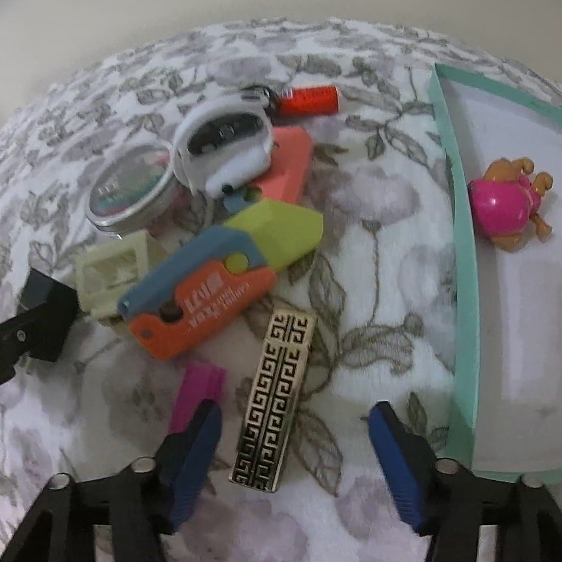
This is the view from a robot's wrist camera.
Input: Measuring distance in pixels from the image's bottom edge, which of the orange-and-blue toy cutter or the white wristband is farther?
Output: the white wristband
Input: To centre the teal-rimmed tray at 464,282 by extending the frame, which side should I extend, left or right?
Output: right
